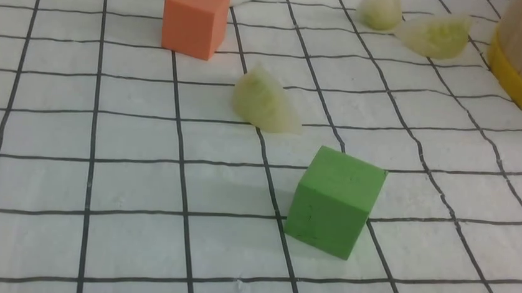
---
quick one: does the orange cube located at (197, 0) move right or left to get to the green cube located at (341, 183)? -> Right
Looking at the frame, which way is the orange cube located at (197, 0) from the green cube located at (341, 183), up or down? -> Up
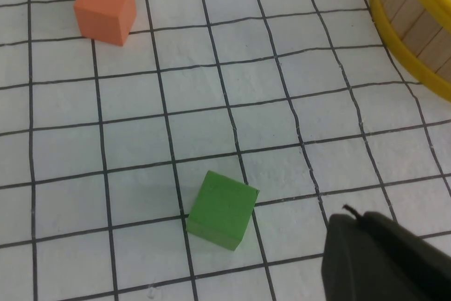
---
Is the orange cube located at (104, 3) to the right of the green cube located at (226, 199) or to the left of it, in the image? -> Left
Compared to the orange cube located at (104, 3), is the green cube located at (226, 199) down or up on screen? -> Down
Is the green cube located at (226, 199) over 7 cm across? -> No
